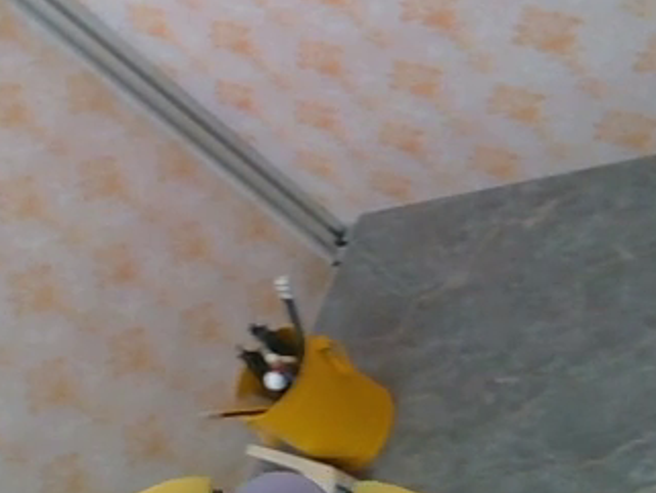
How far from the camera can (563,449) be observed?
1.974 ft

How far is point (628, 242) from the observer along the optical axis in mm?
665

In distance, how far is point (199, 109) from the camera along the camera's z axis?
2.987 ft

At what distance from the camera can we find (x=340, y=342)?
2.852ft

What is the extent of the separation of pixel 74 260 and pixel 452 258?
0.390m

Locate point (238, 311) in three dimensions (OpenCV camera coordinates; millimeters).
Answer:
(-108, 77, 950)

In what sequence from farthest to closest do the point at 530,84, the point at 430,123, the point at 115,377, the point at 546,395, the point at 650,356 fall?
the point at 115,377, the point at 430,123, the point at 530,84, the point at 546,395, the point at 650,356

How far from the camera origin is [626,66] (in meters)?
0.631

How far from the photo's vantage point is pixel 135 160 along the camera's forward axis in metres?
0.883

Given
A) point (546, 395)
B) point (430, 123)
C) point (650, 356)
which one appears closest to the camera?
point (650, 356)

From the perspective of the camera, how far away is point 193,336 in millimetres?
907

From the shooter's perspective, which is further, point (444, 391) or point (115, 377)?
point (115, 377)

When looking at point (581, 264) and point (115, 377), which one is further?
point (115, 377)

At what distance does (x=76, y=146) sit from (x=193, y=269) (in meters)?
0.191

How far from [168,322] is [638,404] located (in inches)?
19.86

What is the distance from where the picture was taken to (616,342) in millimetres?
621

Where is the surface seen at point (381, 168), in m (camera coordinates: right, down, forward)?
(0.058, -0.086, 0.885)

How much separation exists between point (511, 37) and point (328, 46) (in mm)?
176

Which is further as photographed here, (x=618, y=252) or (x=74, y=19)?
(x=74, y=19)

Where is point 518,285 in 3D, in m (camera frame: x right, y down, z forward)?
(0.169, 0.034, 0.727)

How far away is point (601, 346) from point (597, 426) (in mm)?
67

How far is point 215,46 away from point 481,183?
12.12 inches

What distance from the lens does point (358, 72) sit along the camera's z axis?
0.760 metres
